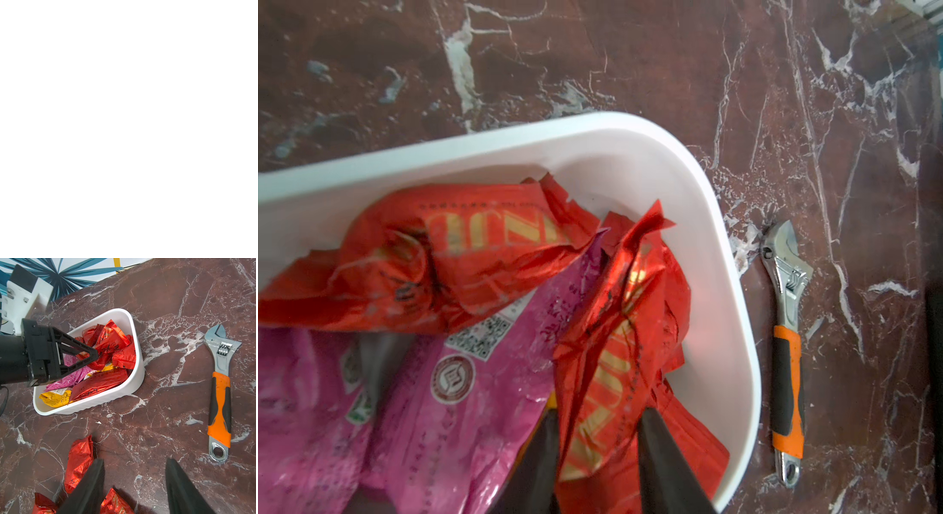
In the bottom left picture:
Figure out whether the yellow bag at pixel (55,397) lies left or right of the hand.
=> left
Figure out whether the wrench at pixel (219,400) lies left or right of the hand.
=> right
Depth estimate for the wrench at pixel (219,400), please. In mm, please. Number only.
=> 211
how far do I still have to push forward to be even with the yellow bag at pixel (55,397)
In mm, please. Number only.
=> 192
